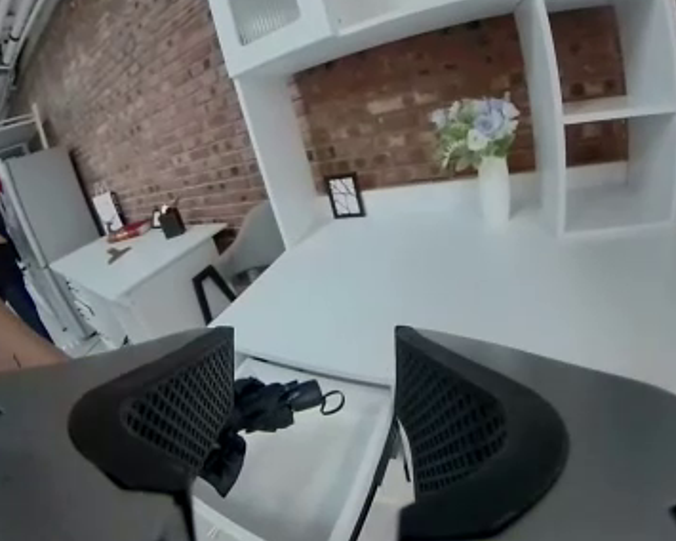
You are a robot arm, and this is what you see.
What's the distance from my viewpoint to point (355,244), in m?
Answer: around 0.770 m
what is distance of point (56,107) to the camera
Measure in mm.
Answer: around 1395 mm
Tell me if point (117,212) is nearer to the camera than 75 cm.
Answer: no
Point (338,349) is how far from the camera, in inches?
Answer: around 19.2 in
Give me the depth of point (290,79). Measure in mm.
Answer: around 794 mm
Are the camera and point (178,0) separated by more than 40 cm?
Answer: yes
